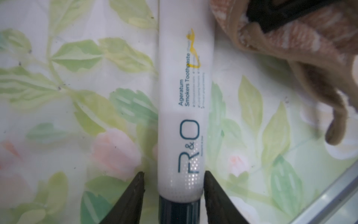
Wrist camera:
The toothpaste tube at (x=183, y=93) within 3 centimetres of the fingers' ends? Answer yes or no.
No

